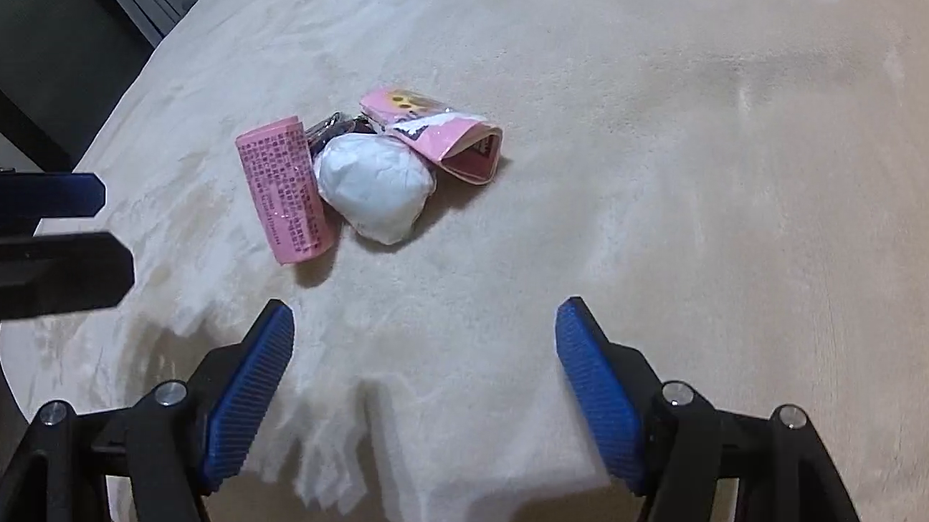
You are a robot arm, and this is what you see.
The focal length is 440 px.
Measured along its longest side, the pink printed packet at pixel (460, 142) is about 7 centimetres.
